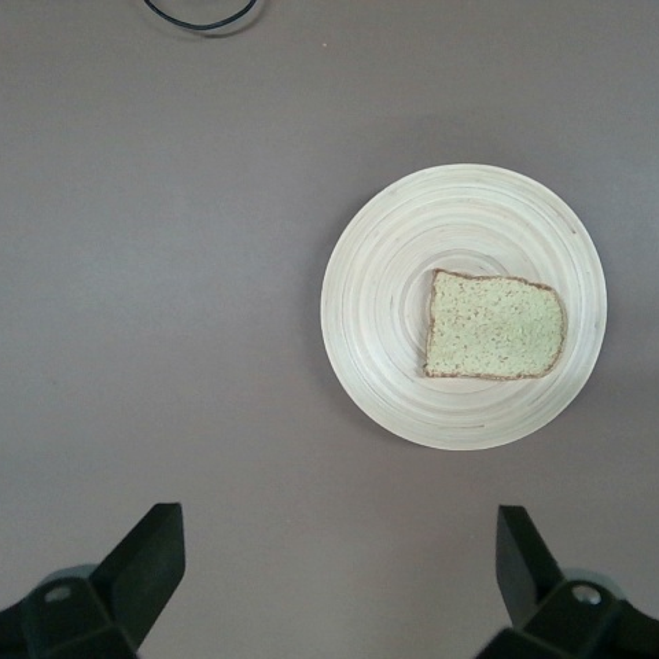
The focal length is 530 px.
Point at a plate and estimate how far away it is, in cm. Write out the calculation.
Pixel: (459, 218)
Edges: (321, 307), (606, 307)
Apparent size = 606 − 321 = 285 px
True size ≈ 30.0 cm
Distance from the camera = focal length × true size ÷ apparent size = 530 × 30.0 ÷ 285 = 55.8 cm
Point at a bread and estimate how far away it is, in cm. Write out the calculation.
Pixel: (499, 328)
Edges: (430, 322), (565, 334)
Apparent size = √((565 − 430)² + (334 − 322)²) = 136 px
True size ≈ 14.3 cm
Distance from the camera = focal length × true size ÷ apparent size = 530 × 14.3 ÷ 136 = 55.7 cm
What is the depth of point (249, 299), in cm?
60.2
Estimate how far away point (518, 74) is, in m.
0.577
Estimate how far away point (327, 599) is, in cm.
63.0
